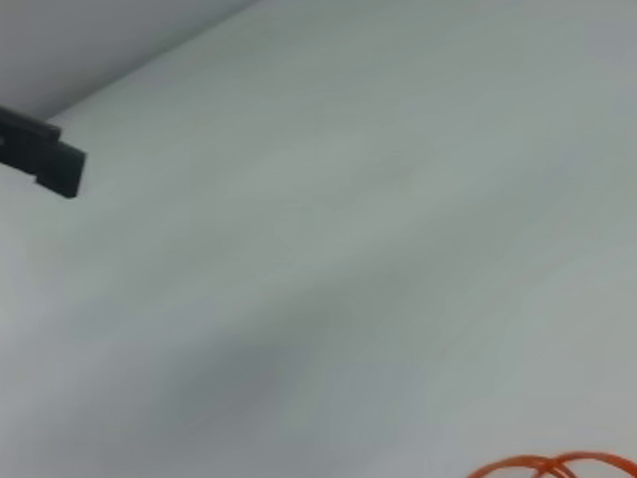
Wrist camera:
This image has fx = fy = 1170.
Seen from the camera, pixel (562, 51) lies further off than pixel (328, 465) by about 20.3 centimetres.
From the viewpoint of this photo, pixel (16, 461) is 54.6 centimetres away.
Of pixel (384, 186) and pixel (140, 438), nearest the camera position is pixel (140, 438).
